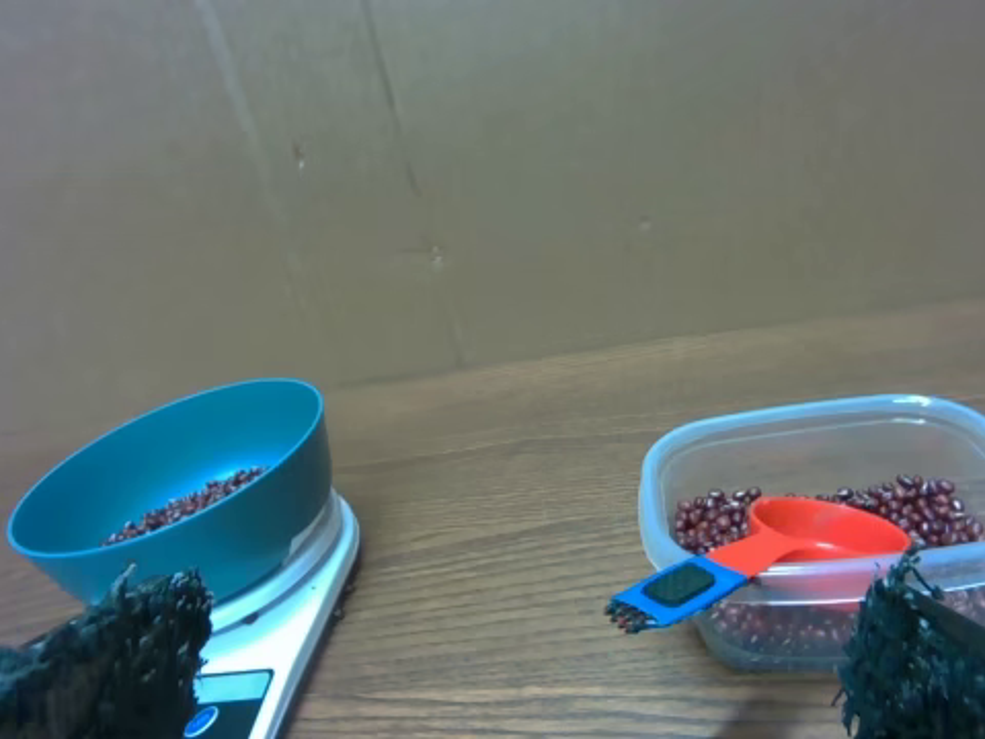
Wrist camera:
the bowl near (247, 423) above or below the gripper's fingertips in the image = above
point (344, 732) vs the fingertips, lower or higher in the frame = lower
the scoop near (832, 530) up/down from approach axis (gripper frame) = 12.3 centimeters down
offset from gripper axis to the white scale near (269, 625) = 14.1 centimeters to the left, 19.6 centimeters down
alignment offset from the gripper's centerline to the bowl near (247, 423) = 19.7 centimeters to the left, 15.0 centimeters down
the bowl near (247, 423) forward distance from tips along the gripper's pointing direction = 31.7 centimeters
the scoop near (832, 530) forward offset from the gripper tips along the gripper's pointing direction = 17.4 centimeters
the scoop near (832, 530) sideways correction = 13.4 centimeters to the right
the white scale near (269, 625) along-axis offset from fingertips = 18.7 centimeters
